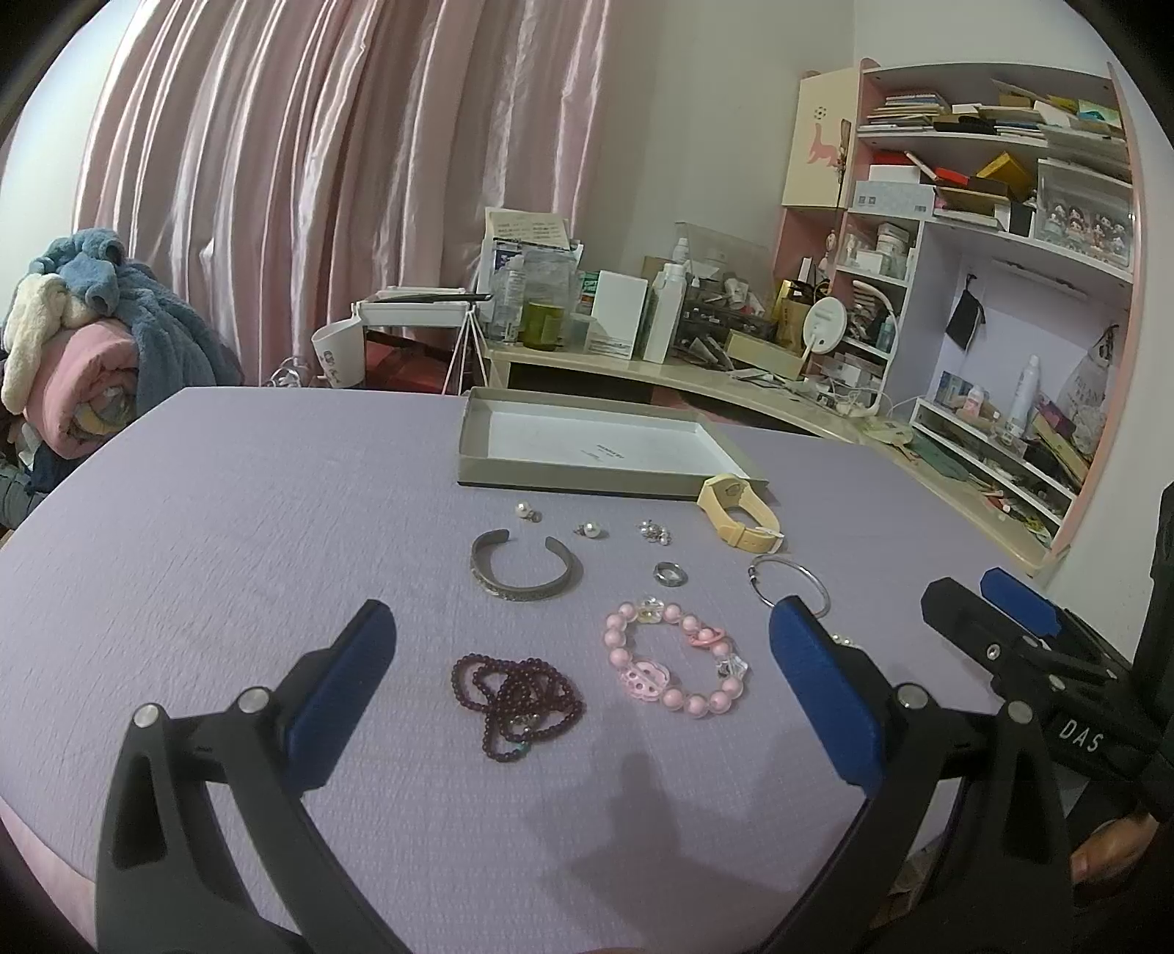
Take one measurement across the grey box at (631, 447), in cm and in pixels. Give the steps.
Real span ≈ 30.8 cm
Edges: (460, 435), (745, 455)
Span in the image = √((745 − 460)² + (455 − 435)²) = 286 px
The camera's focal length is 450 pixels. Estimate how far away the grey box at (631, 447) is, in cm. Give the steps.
Distance from the camera = focal length × real span ÷ span in the image = 450 × 30.8 ÷ 286 = 48.5 cm
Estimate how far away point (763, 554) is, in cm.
35.4
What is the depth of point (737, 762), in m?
0.18
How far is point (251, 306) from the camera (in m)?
0.88
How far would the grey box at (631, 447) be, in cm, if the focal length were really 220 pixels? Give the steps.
Distance from the camera = focal length × real span ÷ span in the image = 220 × 30.8 ÷ 286 = 23.7 cm
